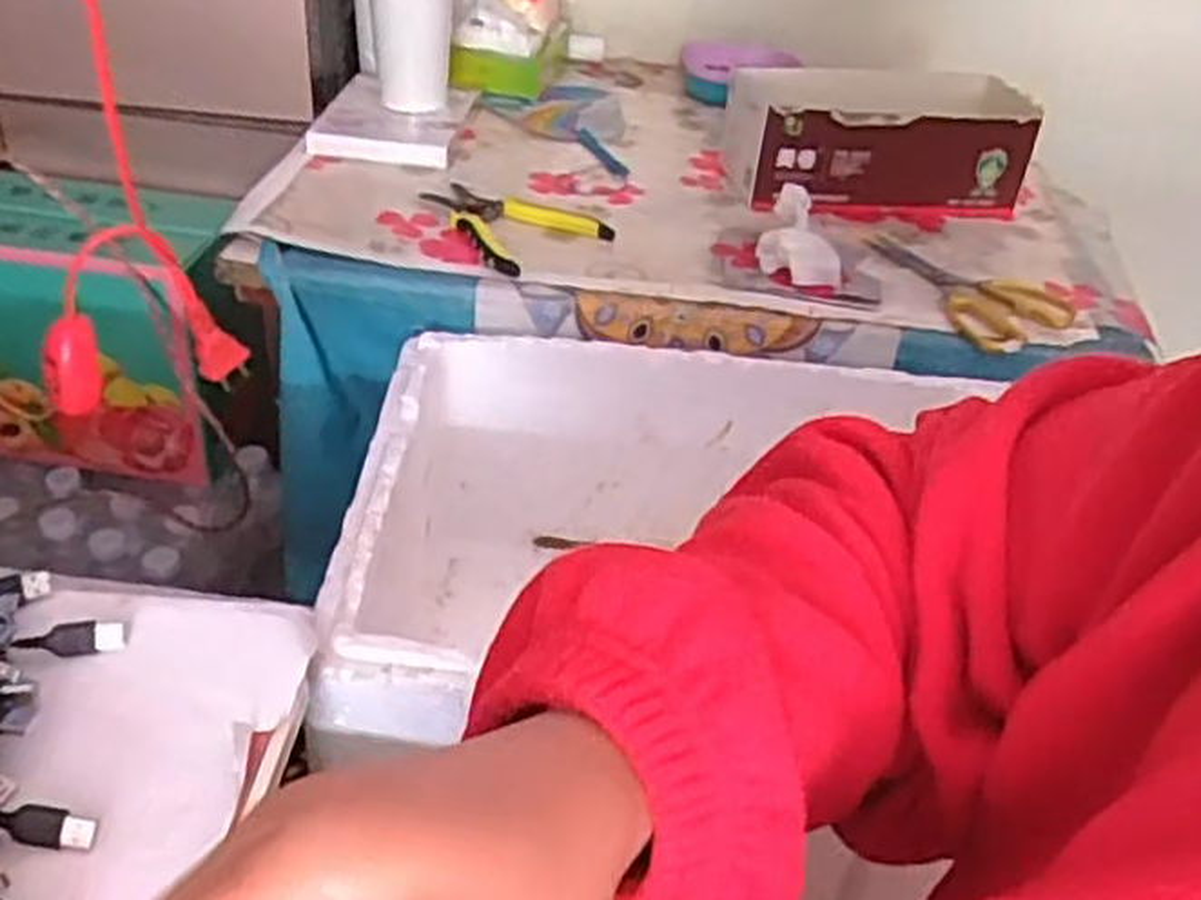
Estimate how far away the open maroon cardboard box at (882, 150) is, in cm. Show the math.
Edges: (721, 134), (1034, 144)
True size across the view ≈ 29.0 cm
Size in pixels = sqrt((1034 - 721)^2 + (144 - 134)^2) = 313 px
Focal length ≈ 1120 px
Depth = focal length * true size / size in pixels = 1120 * 29.0 / 313 = 103.8 cm
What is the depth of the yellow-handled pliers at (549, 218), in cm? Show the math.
Edges: (418, 195), (612, 242)
True size across the view ≈ 16.5 cm
Size in pixels = sqrt((612 - 418)^2 + (242 - 195)^2) = 200 px
Depth = focal length * true size / size in pixels = 1120 * 16.5 / 200 = 92.4 cm
